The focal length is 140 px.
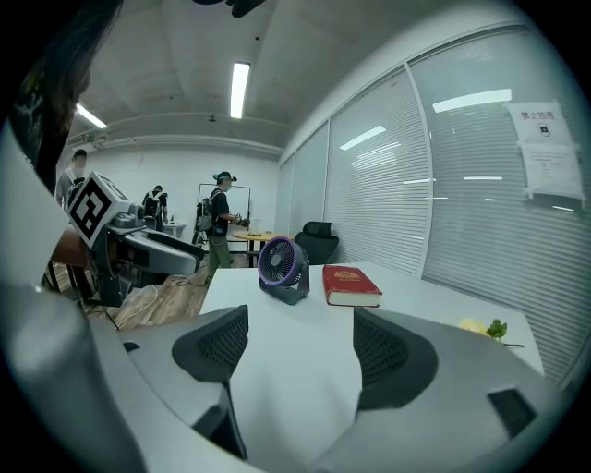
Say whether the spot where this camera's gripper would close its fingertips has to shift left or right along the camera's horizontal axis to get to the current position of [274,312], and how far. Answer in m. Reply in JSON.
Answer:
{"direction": "left", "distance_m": 0.055}

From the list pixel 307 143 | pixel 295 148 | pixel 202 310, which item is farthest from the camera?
pixel 295 148

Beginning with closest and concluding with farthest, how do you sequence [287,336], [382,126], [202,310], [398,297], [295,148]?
[287,336]
[202,310]
[398,297]
[382,126]
[295,148]

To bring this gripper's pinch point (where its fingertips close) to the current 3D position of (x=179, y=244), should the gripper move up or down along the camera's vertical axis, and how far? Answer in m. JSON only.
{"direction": "up", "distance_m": 0.048}

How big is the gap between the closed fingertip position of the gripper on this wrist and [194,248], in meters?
0.196

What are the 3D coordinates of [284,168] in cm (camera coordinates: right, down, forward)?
(-30.3, -173.0, 311.7)

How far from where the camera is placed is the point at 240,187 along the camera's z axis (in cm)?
329.9

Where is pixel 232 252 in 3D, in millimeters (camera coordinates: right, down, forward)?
(-1756, 314, 3560)

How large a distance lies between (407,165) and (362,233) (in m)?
0.606

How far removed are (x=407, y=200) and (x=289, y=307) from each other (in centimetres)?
92.4

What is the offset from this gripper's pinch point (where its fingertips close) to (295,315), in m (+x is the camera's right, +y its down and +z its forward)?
(0.000, 0.147, 0.243)

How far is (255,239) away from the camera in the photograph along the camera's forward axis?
1.864m

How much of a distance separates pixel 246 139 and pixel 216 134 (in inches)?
30.93

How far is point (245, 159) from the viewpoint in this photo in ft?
10.939

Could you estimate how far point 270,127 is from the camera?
3.129m

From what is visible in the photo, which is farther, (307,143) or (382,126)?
(307,143)

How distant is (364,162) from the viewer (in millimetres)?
1061

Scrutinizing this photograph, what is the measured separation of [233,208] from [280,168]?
5.354 ft

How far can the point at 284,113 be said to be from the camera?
8.996 feet

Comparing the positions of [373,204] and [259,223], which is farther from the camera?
[259,223]

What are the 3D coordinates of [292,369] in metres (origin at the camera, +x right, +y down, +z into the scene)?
(-0.009, 0.221, 0.189)

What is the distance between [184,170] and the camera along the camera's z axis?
2798 mm

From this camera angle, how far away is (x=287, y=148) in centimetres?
296.4

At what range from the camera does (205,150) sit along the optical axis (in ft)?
9.561

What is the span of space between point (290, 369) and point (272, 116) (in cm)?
430.8

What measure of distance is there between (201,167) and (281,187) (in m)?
2.168

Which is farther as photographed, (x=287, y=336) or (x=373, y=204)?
(x=373, y=204)
